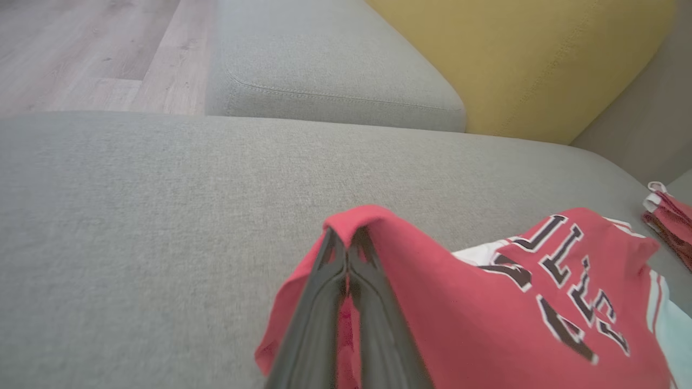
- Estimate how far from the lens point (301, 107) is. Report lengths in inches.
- 18.6 inches.
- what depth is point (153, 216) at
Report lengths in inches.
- 7.6 inches.
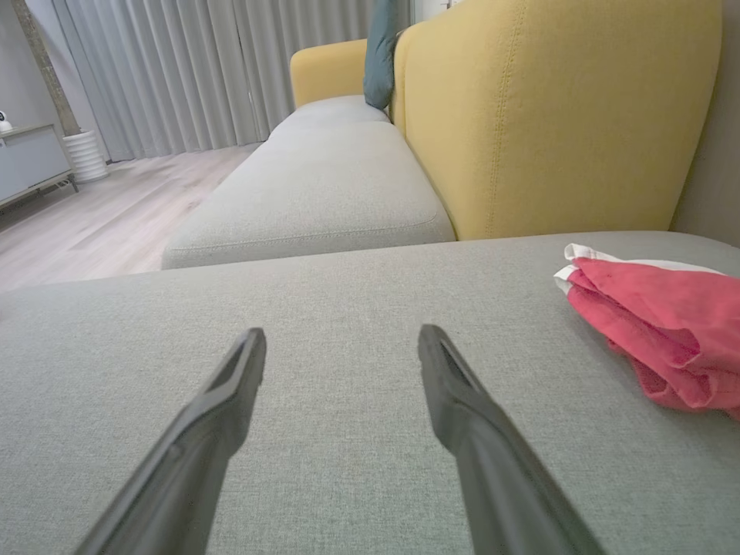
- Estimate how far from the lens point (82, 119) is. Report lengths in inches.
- 130.1 inches.
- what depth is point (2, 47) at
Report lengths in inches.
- 100.3 inches.
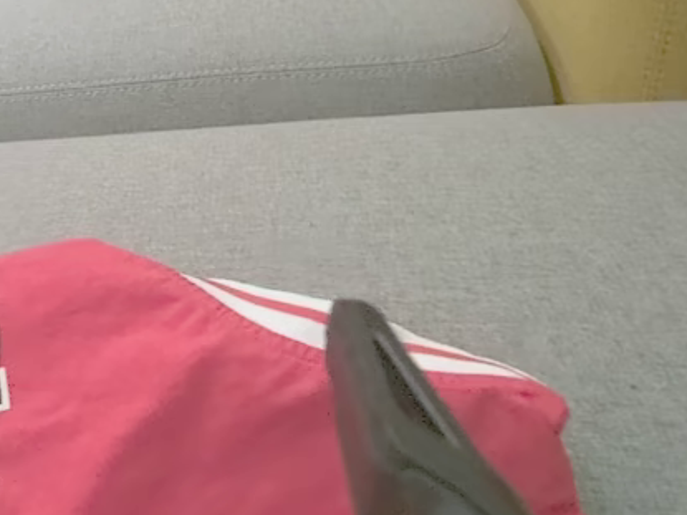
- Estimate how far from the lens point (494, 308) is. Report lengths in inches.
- 11.6 inches.
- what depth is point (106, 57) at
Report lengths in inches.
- 23.7 inches.
